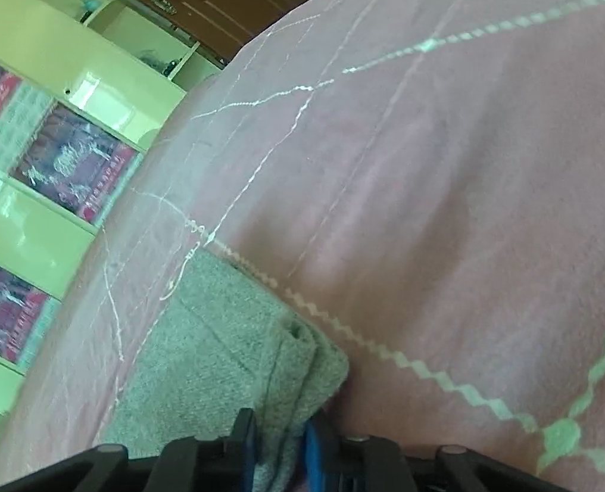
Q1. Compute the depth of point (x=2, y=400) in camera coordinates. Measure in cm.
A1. 167.3 cm

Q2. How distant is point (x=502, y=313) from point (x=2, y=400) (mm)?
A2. 2257 mm

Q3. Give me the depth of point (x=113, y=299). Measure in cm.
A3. 48.8 cm

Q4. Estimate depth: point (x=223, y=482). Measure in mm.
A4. 87 mm

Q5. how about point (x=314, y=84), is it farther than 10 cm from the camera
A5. Yes

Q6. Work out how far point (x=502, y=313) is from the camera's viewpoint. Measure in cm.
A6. 10.8 cm

